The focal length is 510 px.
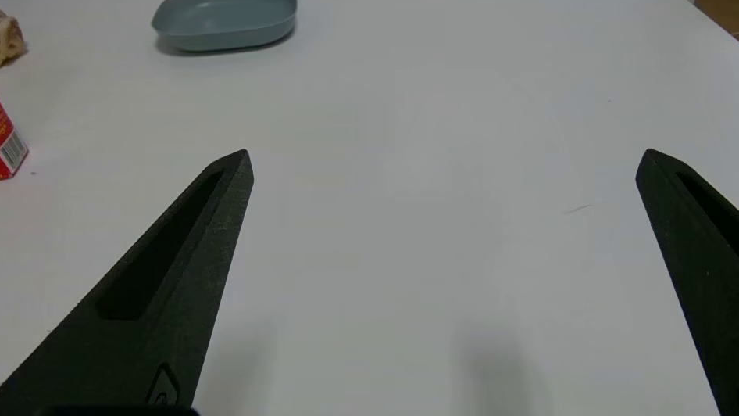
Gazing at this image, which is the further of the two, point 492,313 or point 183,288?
point 492,313

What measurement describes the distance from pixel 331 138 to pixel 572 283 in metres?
0.186

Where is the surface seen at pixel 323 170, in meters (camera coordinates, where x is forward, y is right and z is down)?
(0.326, -0.029, -0.024)

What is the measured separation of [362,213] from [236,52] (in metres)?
0.259

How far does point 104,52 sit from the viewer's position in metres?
0.479

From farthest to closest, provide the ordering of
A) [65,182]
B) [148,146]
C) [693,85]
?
[693,85]
[148,146]
[65,182]

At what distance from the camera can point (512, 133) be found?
345mm

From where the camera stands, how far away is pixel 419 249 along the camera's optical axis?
0.268 meters

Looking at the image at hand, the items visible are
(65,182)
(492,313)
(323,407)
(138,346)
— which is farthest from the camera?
(65,182)

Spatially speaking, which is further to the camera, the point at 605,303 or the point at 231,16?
the point at 231,16

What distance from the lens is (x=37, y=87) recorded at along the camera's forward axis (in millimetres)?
432

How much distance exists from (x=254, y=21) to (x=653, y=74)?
1.241 feet

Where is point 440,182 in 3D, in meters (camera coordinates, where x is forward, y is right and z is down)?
(0.309, 0.044, -0.016)

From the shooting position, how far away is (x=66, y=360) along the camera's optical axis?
0.228 feet

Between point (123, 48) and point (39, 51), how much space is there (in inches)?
3.17

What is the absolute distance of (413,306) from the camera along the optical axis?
9.45 inches

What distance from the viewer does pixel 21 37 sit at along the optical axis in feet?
1.550

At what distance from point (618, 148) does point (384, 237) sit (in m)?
0.174

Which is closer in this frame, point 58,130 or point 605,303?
point 605,303

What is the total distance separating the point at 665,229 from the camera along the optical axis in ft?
0.335

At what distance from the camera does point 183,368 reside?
84mm

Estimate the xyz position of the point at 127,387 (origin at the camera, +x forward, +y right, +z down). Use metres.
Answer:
(0.067, -0.031, 0.023)

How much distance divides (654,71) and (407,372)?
1.131ft
